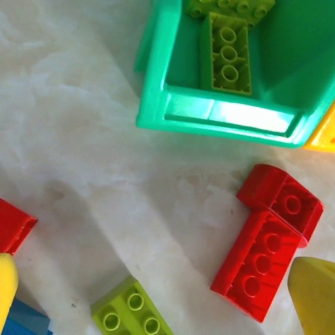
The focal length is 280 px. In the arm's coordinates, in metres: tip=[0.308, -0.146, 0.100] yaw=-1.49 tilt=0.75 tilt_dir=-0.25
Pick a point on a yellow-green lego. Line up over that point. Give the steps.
Yellow-green lego: at (134, 318)
Spot straight below the gripper: (112, 255)
Offset right in the picture ≈ 0.010 m
Offset up in the picture ≈ -0.032 m
Picture right, in the arm's axes = (cos(yaw), sin(yaw)) = (cos(-1.49), sin(-1.49)) = (0.081, -0.997)
Picture up, in the arm's axes = (-sin(yaw), cos(yaw)) = (0.997, 0.081)
Move = offset right · picture right + offset up · picture up = 0.010 · (0.081, -0.997) + (-0.032) · (0.997, 0.081) = (-0.031, -0.013) m
New position = tip + move = (0.308, -0.146) + (-0.031, -0.013) = (0.277, -0.159) m
Distance to move = √((-0.031)² + (-0.013)²) = 0.034 m
Lined up before moving (within 0.02 m)? 0.034 ≥ 0.02, so no
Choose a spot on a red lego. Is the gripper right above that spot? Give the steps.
Red lego: at (270, 241)
Spot straight below the gripper: (112, 255)
Offset right in the picture ≈ 0.103 m
Offset up in the picture ≈ 0.010 m
Picture right, in the arm's axes = (cos(yaw), sin(yaw)) = (cos(-1.49), sin(-1.49)) = (0.081, -0.997)
Picture up, in the arm's axes = (-sin(yaw), cos(yaw)) = (0.997, 0.081)
Move = offset right · picture right + offset up · picture up = 0.103 · (0.081, -0.997) + 0.010 · (0.997, 0.081) = (0.018, -0.102) m
New position = tip + move = (0.308, -0.146) + (0.018, -0.102) = (0.326, -0.248) m
Distance to move = √(0.018² + (-0.102)²) = 0.104 m
Lined up (within 0.02 m)? 0.104 ≥ 0.02, so no
